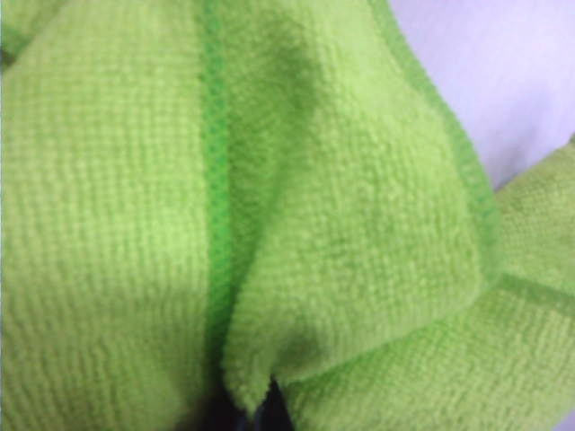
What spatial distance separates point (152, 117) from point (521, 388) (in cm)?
10.1

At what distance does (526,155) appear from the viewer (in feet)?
0.42

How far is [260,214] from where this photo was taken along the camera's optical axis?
3.32 inches

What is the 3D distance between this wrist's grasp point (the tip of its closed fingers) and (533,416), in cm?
6.6

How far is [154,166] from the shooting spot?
7.5 centimetres

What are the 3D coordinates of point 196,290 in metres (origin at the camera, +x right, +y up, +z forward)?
(-0.019, -0.014, 0.078)

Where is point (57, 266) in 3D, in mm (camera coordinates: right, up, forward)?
(-40, -8, 69)

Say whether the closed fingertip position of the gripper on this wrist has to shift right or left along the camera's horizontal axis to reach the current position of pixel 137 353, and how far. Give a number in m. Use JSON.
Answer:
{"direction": "left", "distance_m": 0.021}

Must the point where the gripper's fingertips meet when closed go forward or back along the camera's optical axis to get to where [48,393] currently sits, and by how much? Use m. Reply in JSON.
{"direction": "back", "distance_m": 0.020}

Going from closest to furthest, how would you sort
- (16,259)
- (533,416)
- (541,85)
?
(16,259) < (533,416) < (541,85)

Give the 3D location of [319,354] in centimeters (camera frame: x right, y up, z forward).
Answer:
(0.5, -2.8, 8.4)

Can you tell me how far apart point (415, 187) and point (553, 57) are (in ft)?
0.29

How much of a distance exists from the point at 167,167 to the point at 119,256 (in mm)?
18

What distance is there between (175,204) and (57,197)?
19 mm

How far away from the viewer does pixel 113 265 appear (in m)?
0.07

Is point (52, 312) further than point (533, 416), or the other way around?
point (533, 416)

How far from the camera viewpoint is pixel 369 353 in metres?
0.10

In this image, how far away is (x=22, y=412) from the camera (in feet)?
0.24

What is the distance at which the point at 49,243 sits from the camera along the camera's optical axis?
6.9 centimetres

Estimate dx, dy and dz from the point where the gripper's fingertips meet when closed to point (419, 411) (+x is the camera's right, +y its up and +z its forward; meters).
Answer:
(0.038, -0.008, 0.001)

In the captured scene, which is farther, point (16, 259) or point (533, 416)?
point (533, 416)

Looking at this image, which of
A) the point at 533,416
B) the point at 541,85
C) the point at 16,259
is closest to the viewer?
the point at 16,259

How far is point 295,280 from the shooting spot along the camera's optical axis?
79 mm

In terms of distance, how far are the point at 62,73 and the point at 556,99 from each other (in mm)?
138

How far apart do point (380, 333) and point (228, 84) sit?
0.06 m

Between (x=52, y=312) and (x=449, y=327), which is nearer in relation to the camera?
(x=52, y=312)

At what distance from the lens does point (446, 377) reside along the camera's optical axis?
97 millimetres
